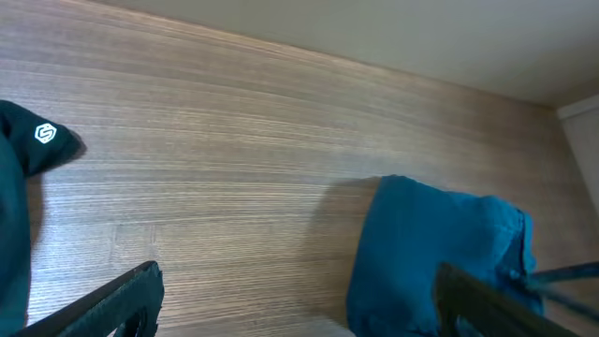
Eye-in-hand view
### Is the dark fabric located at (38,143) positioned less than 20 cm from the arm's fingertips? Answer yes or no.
no

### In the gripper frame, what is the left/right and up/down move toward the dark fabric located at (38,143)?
left: 25.5 cm, then down: 3.5 cm

